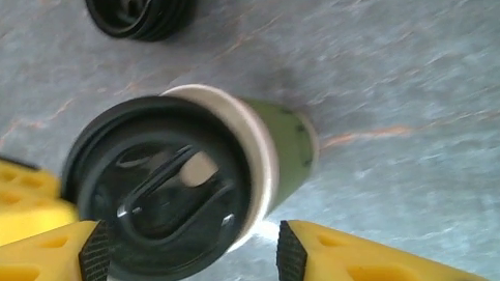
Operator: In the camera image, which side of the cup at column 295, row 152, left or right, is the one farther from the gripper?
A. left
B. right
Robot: B
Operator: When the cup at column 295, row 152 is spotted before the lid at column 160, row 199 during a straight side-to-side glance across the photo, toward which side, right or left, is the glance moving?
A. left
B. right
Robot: A
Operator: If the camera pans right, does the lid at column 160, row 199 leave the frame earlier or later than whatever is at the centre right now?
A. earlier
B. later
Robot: A
